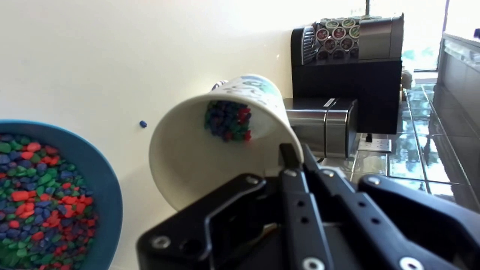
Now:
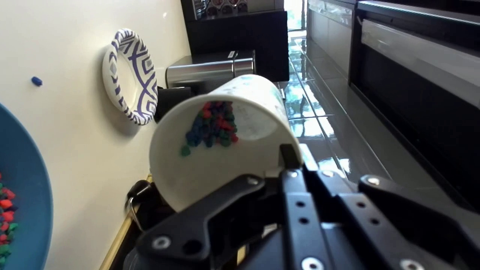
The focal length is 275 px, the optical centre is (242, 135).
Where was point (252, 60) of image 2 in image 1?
[348, 112]
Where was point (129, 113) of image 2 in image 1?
hidden
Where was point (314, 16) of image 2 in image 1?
[450, 60]
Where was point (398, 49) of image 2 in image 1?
out of view
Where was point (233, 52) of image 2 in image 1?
[332, 100]
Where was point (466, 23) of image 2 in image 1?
out of view
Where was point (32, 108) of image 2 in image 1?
[135, 144]
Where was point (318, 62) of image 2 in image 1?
[447, 114]
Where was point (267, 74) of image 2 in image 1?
[370, 126]
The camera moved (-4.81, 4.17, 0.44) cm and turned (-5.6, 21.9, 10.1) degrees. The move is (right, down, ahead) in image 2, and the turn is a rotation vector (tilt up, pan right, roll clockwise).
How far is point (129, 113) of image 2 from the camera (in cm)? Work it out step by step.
Same point in image 1: hidden, so can't triangulate
Depth by eye: about 38.8 cm
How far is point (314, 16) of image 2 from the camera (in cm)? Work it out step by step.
Same point in image 1: (450, 60)
Lens distortion: small
Without the rotation = (450, 60) rotated by (5.6, -21.9, -10.1) degrees = (306, 23)
Parallax in x = 306 - 314 = -8 px, too small to triangulate
Depth by eye: about 166.2 cm
